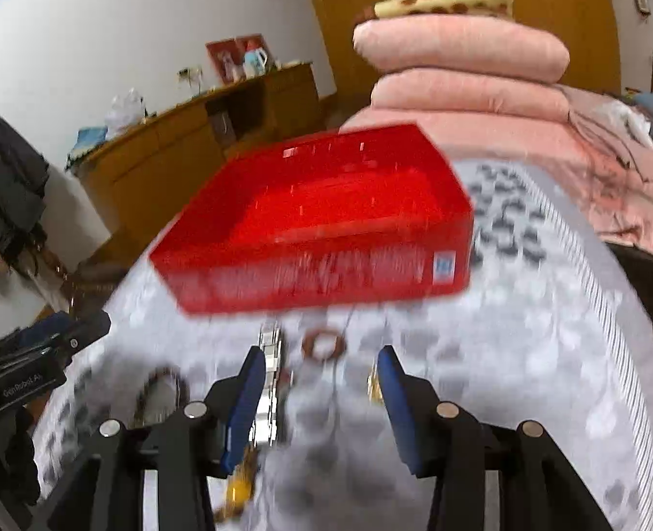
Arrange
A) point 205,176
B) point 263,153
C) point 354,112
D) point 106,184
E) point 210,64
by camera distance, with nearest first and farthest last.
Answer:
point 263,153, point 106,184, point 205,176, point 210,64, point 354,112

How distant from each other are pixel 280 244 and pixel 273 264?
0.058 ft

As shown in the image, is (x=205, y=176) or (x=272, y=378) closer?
(x=272, y=378)

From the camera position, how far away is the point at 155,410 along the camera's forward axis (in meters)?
0.18

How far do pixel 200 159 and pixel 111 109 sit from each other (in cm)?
66.5

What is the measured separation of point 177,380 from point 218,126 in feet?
6.34

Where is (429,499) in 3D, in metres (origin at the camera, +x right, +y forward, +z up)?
(0.052, 0.107, -0.114)

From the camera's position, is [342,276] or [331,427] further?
[342,276]

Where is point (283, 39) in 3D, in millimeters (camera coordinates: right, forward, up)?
(-459, 2567, 2503)

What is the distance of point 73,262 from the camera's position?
1.35 m

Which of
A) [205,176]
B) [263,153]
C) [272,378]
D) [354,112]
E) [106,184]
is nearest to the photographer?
[272,378]

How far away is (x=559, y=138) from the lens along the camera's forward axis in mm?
539

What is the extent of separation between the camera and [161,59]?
1.57 meters

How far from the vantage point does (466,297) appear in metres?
0.20

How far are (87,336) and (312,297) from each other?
160 mm

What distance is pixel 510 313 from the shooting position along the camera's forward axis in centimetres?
17.7

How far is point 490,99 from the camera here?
657mm

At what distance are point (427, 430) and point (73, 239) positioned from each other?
2.04 metres

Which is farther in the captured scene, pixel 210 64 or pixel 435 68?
pixel 210 64

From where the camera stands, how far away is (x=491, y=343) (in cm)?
16.5

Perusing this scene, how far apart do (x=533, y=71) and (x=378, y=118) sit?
500 millimetres

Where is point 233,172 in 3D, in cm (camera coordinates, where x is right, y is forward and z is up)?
(-12.4, 37.2, 12.6)

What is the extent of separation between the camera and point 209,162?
1685 millimetres
